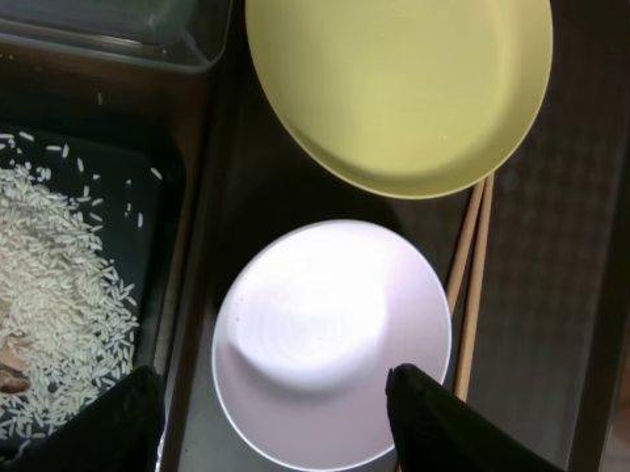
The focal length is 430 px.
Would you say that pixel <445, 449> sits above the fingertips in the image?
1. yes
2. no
2

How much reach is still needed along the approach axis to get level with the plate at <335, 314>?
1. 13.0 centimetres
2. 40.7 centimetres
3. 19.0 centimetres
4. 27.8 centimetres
1

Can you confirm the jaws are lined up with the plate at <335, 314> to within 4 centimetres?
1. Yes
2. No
2

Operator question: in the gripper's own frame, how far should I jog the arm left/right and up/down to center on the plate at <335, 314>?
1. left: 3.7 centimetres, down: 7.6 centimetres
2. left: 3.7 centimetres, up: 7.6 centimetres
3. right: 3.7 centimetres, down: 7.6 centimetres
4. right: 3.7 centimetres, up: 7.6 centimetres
3

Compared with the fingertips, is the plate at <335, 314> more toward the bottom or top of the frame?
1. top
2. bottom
1

